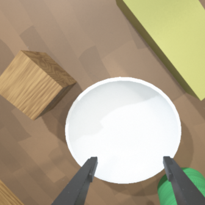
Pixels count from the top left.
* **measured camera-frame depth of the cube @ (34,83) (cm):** 17
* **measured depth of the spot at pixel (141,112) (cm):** 20
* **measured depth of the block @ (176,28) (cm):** 14
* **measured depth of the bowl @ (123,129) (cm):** 21
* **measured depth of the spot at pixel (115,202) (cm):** 24
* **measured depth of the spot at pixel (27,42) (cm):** 21
